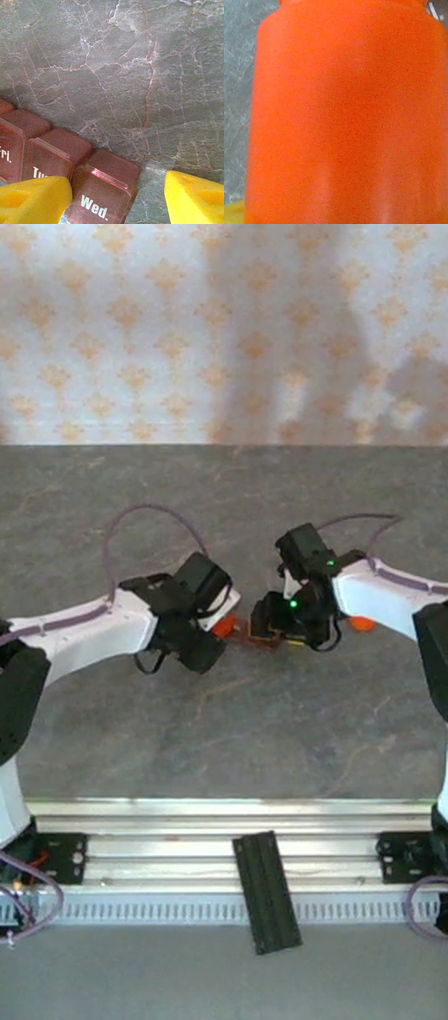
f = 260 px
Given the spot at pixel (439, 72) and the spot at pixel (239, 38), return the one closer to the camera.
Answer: the spot at pixel (439, 72)
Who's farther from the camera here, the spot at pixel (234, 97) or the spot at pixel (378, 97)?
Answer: the spot at pixel (234, 97)
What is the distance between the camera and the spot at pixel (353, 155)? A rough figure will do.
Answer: 5 centimeters
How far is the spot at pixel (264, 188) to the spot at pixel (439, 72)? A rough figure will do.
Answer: 5 centimeters
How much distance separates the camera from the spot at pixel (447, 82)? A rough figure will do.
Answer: 6 centimeters
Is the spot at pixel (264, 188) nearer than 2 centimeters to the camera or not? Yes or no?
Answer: no
